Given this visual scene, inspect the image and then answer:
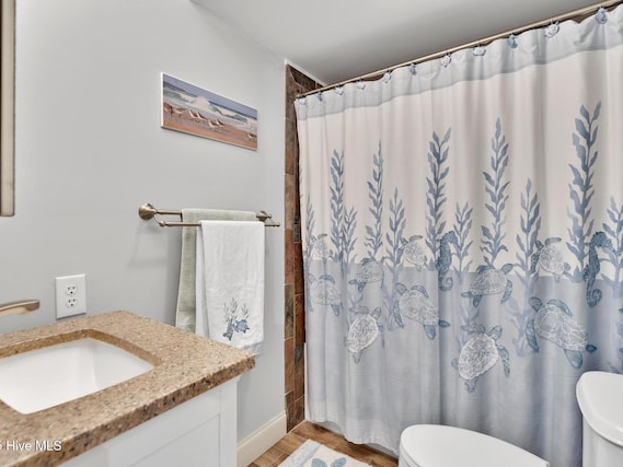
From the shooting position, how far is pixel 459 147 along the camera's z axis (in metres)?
1.41

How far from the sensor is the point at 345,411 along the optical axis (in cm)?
178

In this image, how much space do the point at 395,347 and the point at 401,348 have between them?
0.03m

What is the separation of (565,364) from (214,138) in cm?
169

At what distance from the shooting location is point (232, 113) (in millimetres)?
1545

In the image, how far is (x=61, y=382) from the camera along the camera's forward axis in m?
0.89

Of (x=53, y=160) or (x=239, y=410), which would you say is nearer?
(x=53, y=160)

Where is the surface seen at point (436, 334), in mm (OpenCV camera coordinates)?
(567, 458, 1481)

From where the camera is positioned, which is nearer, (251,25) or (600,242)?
(600,242)

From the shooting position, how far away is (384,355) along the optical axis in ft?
5.40

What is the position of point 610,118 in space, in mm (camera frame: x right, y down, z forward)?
(1050, -404, 1144)

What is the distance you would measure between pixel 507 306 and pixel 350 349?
77 centimetres

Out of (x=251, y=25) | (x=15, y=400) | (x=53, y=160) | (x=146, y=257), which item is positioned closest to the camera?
(x=15, y=400)

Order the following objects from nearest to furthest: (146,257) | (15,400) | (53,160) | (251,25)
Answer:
(15,400)
(53,160)
(146,257)
(251,25)

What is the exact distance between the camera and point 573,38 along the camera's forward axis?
1198 millimetres

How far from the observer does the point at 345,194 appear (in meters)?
1.73

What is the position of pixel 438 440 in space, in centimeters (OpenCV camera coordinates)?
(50, 82, 129)

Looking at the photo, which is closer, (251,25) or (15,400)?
(15,400)

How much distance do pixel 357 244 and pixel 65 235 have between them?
1.22 meters

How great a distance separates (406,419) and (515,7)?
6.31ft

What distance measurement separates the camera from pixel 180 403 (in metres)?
0.61

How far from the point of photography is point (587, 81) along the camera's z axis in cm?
118

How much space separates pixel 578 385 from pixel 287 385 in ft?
4.45
